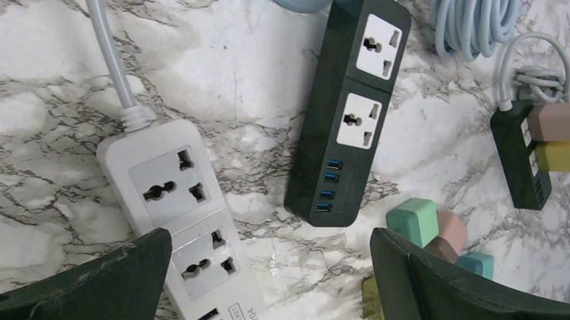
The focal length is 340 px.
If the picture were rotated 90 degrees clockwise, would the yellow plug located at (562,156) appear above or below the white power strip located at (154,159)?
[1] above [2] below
[2] below
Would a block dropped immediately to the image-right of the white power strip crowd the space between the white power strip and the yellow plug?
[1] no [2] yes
[2] yes
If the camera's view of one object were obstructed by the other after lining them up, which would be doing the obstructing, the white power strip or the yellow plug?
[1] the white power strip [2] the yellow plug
[1] the white power strip
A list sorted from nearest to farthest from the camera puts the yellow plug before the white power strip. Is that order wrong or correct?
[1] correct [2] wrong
[2] wrong
